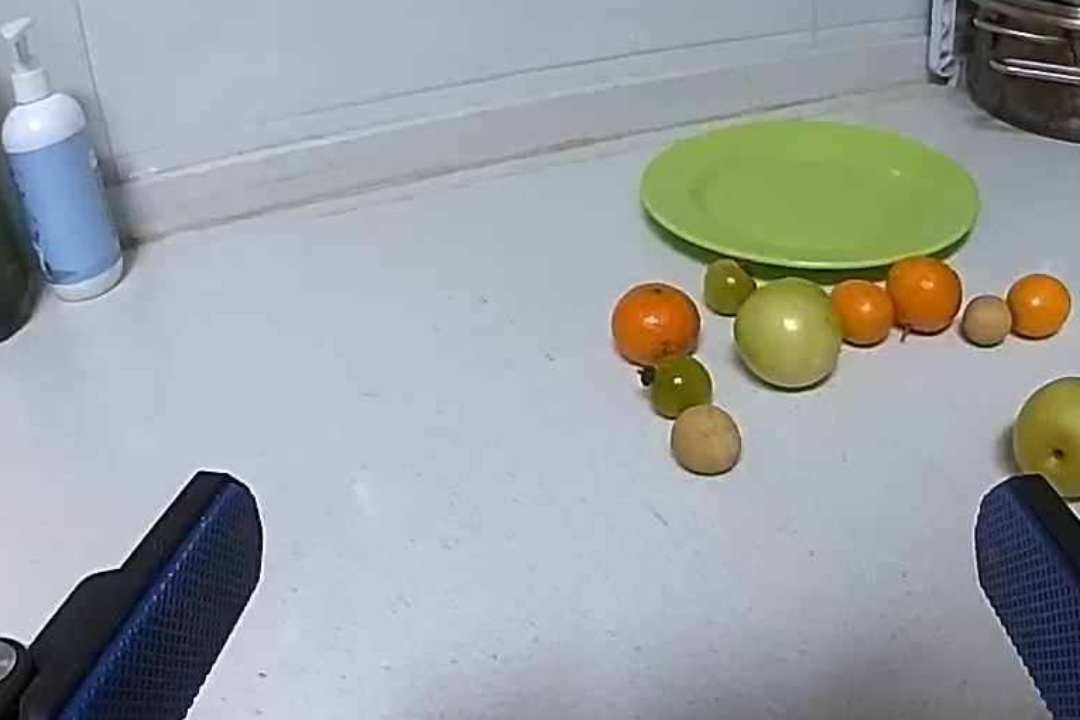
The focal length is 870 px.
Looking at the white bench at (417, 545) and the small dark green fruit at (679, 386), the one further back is the small dark green fruit.
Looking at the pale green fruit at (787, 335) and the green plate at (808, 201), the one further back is the green plate.
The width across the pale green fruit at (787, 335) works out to 4.8 cm.
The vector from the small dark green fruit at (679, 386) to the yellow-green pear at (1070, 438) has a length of 16.6 cm.
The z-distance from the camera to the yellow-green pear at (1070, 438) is 29.2 cm.
